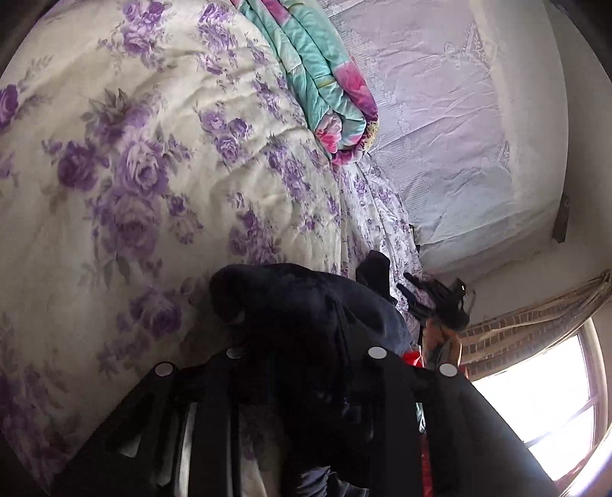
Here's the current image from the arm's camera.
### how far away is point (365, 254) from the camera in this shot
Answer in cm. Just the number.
48.8

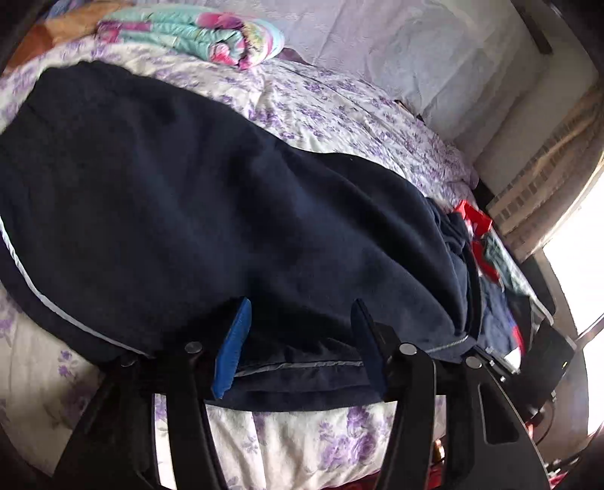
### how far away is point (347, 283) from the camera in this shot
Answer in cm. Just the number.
13.5

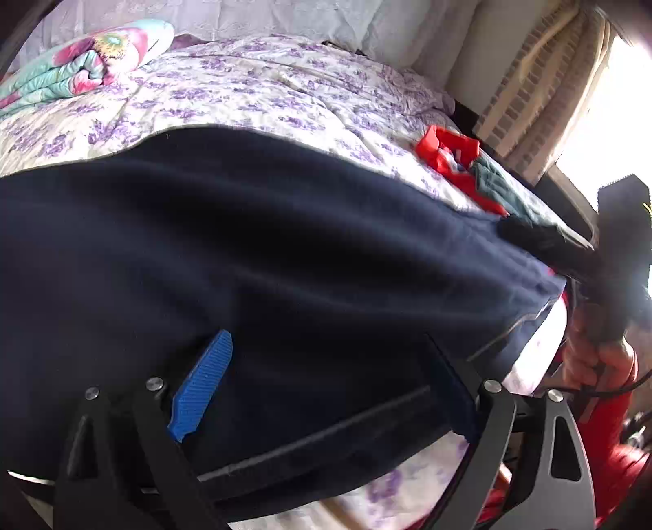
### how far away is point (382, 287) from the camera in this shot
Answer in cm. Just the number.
14.0

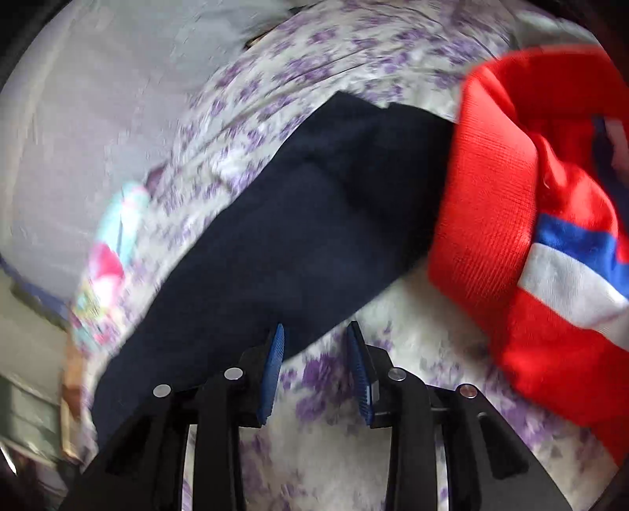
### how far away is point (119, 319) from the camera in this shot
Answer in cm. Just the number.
36.5

